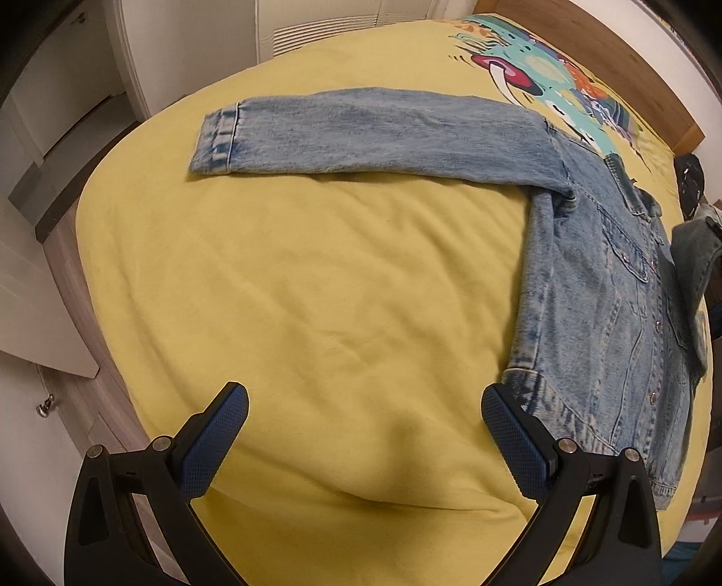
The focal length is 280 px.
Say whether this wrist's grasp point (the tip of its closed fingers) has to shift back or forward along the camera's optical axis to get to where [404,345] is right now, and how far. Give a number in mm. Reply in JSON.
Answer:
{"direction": "forward", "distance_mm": 50}

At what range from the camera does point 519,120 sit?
0.274 m

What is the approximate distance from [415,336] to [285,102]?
26.7cm

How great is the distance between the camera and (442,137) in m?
0.241

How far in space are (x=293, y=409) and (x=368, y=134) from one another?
0.800ft

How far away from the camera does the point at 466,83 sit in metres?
0.331

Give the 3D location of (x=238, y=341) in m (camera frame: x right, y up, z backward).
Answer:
(-0.080, -0.025, -0.168)

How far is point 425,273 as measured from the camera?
7.85 inches

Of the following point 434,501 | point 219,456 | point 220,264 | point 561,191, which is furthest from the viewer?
point 561,191

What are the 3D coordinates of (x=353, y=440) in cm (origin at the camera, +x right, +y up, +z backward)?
(-0.5, -8.4, -15.6)

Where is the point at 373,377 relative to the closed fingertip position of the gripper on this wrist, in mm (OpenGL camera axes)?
(8, -12, -41)

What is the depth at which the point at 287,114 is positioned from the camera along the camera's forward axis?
0.229 m

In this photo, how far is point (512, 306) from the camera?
0.654 ft

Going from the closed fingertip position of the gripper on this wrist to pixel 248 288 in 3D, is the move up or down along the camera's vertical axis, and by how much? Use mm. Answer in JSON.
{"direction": "up", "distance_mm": 45}

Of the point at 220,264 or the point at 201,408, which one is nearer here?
the point at 201,408

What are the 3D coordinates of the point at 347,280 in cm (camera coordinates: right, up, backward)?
(-1.0, 1.6, -19.0)

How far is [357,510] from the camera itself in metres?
0.142

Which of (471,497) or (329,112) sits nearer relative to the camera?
(471,497)

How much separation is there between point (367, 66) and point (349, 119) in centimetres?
19.0

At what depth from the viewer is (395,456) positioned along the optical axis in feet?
0.509

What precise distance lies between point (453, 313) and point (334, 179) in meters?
0.145

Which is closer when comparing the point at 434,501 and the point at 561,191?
the point at 434,501

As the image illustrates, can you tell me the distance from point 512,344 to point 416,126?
23.0cm

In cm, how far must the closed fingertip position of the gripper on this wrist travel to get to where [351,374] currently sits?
4.1

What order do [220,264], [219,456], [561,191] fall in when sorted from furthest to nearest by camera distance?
[561,191], [220,264], [219,456]

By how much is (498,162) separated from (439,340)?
0.629ft

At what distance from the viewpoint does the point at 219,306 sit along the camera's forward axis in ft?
0.569
